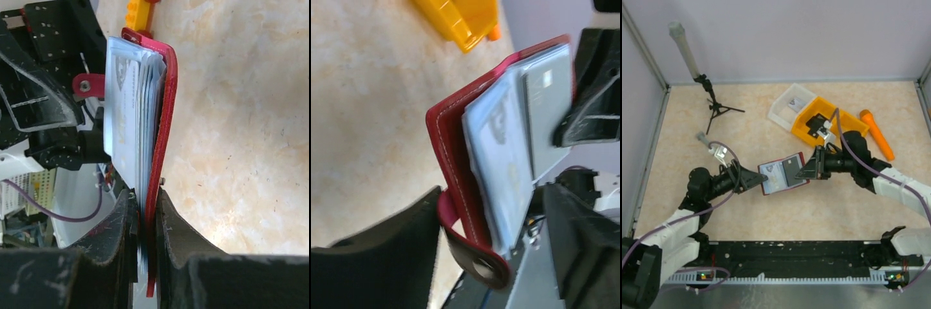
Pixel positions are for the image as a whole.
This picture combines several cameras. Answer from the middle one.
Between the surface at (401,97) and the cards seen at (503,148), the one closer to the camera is the cards seen at (503,148).
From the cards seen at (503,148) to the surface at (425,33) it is 279 mm.
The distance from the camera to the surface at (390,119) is 293 mm.
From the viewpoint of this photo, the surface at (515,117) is 172 mm away.
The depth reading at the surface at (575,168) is 533 mm.
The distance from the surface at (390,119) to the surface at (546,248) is 550 mm.
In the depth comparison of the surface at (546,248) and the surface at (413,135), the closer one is the surface at (413,135).
